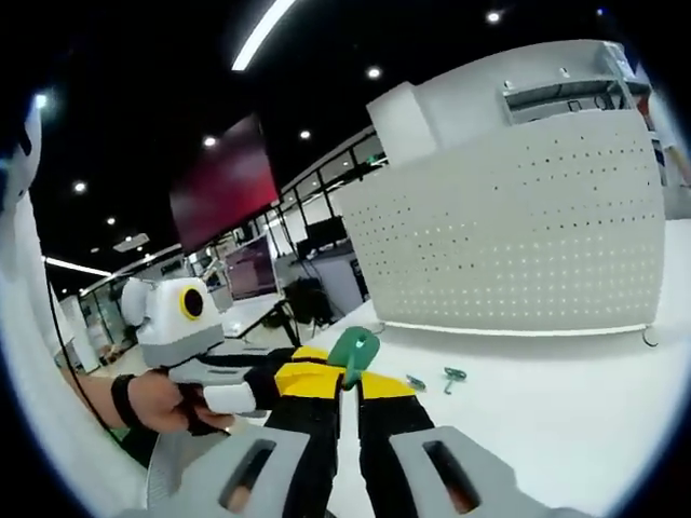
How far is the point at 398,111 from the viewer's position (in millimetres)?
2299

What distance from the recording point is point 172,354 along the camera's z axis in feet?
0.388

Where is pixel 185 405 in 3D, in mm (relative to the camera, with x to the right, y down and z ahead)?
(-136, 115, 125)

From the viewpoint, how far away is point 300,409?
6.9 centimetres

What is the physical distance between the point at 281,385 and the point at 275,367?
1.7 centimetres

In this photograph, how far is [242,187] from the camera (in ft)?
2.161

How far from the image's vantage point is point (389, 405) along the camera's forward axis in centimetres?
7.6

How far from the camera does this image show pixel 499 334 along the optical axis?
0.376 metres

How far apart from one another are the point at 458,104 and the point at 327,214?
3.480 meters

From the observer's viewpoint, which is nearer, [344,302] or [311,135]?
[344,302]

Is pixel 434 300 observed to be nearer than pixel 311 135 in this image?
Yes

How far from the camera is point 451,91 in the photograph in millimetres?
1930

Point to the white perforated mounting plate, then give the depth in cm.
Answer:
(518, 243), 30.1 cm

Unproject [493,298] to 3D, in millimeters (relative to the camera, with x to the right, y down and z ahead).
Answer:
(273, 60, 366)

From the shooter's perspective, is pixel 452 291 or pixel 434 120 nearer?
pixel 452 291

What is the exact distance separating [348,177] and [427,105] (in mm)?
2160

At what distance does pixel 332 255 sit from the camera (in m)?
2.594

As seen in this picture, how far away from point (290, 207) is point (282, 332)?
3.709 m
